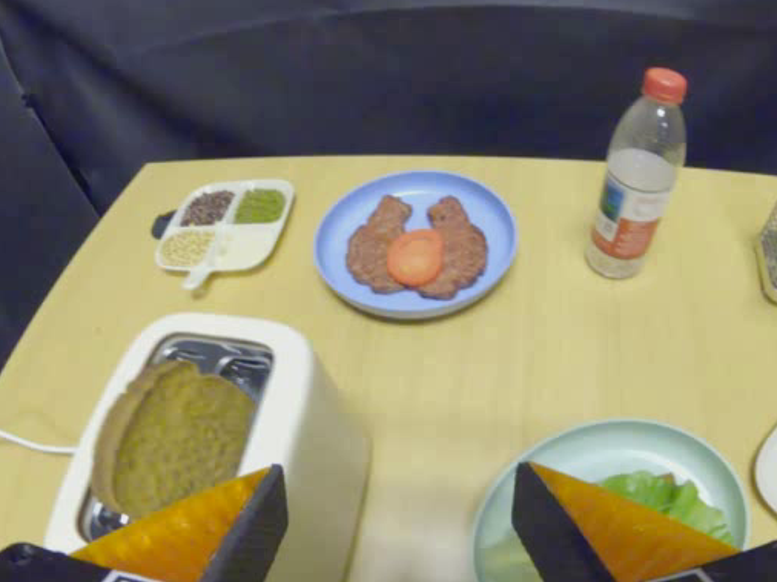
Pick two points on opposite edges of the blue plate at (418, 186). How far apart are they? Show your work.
Real size ≈ 20.1 cm
Edges: (315, 245), (515, 245)
Apparent size = 515 - 315 = 200 px
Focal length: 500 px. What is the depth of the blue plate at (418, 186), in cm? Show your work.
Depth = focal length * real size / apparent size = 500 * 20.1 / 200 = 50.2 cm
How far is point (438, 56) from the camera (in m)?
0.618
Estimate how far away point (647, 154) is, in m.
0.341
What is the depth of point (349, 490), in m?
0.291
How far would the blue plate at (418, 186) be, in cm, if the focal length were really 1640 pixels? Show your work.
Depth = focal length * real size / apparent size = 1640 * 20.1 / 200 = 164.8 cm
